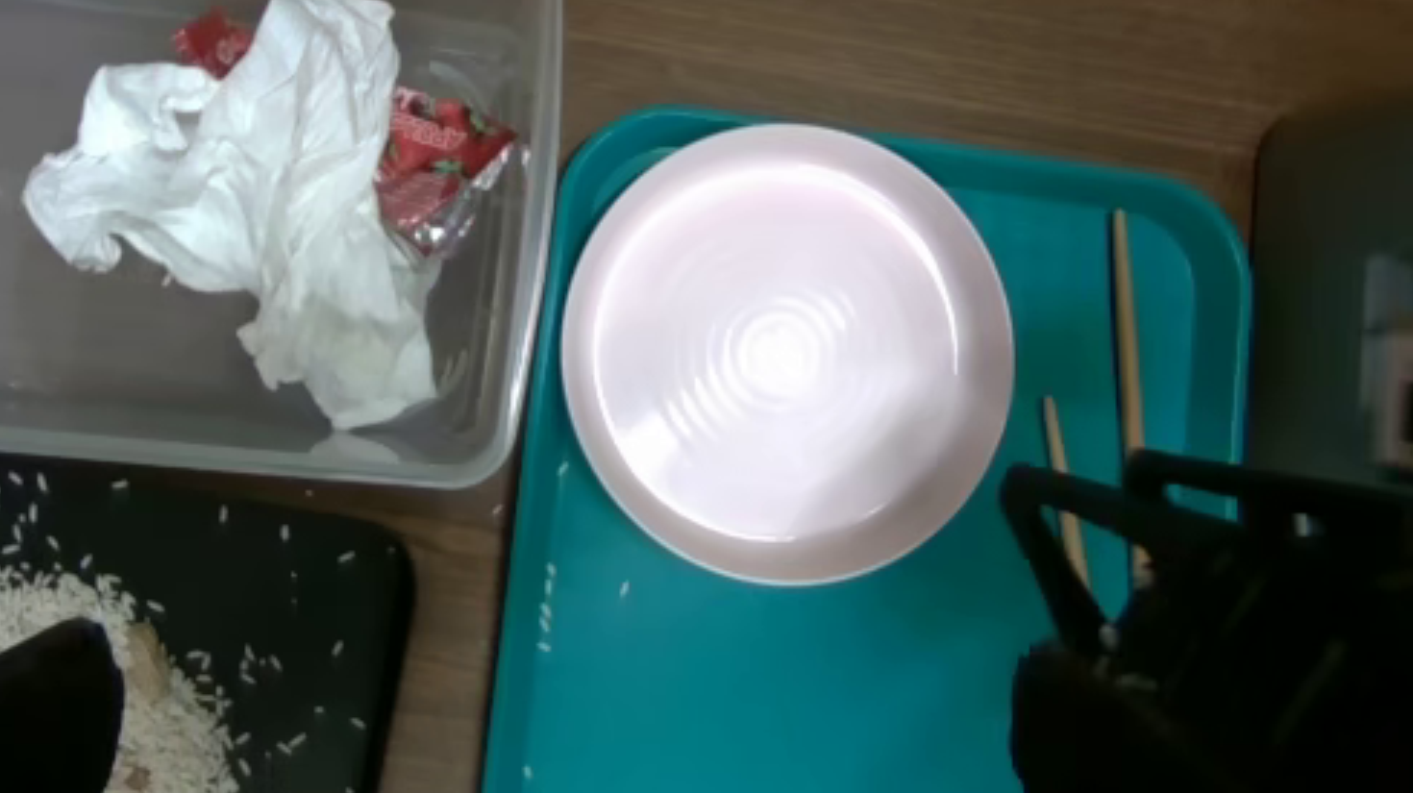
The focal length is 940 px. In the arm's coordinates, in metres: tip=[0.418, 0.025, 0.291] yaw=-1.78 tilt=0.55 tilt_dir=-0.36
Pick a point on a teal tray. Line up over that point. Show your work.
Teal tray: pixel (736, 719)
Going straight down, the gripper lands at: (501, 483)
Error right in the picture ≈ 0.099 m
Error up in the picture ≈ -0.097 m
Picture right, in the arm's axes = (cos(yaw), sin(yaw)) = (cos(-1.78), sin(-1.78)) = (-0.208, -0.978)
Picture up, in the arm's axes = (-sin(yaw), cos(yaw)) = (0.978, -0.208)
Move = error right × picture right + error up × picture up = 0.099 × (-0.208, -0.978) + (-0.097) × (0.978, -0.208) = (-0.115, -0.077) m
New position = tip + move = (0.418, 0.025) + (-0.115, -0.077) = (0.303, -0.052) m
Distance to move = √((-0.115)² + (-0.077)²) = 0.138 m
Lined up before the move (within 0.02 m)? 0.138 ≥ 0.02, so no
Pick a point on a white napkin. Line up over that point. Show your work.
White napkin: pixel (217, 168)
Going straight down, the gripper lands at: (501, 483)
Error right in the picture ≈ -0.108 m
Error up in the picture ≈ 0.117 m
Picture right, in the arm's axes = (cos(yaw), sin(yaw)) = (cos(-1.78), sin(-1.78)) = (-0.208, -0.978)
Picture up, in the arm's axes = (-sin(yaw), cos(yaw)) = (0.978, -0.208)
Move = error right × picture right + error up × picture up = -0.108 × (-0.208, -0.978) + 0.117 × (0.978, -0.208) = (0.137, 0.081) m
New position = tip + move = (0.418, 0.025) + (0.137, 0.081) = (0.555, 0.106) m
Distance to move = √(0.137² + 0.081²) = 0.159 m
Lined up before the move (within 0.02 m)? 0.159 ≥ 0.02, so no
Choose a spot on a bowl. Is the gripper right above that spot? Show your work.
Bowl: pixel (788, 353)
Going straight down, the gripper lands at: (501, 483)
Error right in the picture ≈ 0.120 m
Error up in the picture ≈ 0.056 m
Picture right, in the arm's axes = (cos(yaw), sin(yaw)) = (cos(-1.78), sin(-1.78)) = (-0.208, -0.978)
Picture up, in the arm's axes = (-sin(yaw), cos(yaw)) = (0.978, -0.208)
Move = error right × picture right + error up × picture up = 0.120 × (-0.208, -0.978) + 0.056 × (0.978, -0.208) = (0.030, -0.129) m
New position = tip + move = (0.418, 0.025) + (0.030, -0.129) = (0.448, -0.104) m
Distance to move = √(0.030² + (-0.129)²) = 0.132 m
Lined up (within 0.02 m)? 0.132 ≥ 0.02, so no
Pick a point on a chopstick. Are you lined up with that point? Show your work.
Chopstick: pixel (1051, 422)
Going straight down, the gripper lands at: (501, 483)
Error right in the picture ≈ 0.237 m
Error up in the picture ≈ 0.028 m
Picture right, in the arm's axes = (cos(yaw), sin(yaw)) = (cos(-1.78), sin(-1.78)) = (-0.208, -0.978)
Picture up, in the arm's axes = (-sin(yaw), cos(yaw)) = (0.978, -0.208)
Move = error right × picture right + error up × picture up = 0.237 × (-0.208, -0.978) + 0.028 × (0.978, -0.208) = (-0.022, -0.238) m
New position = tip + move = (0.418, 0.025) + (-0.022, -0.238) = (0.396, -0.213) m
Distance to move = √((-0.022)² + (-0.238)²) = 0.239 m
Lined up (within 0.02 m)? 0.239 ≥ 0.02, so no
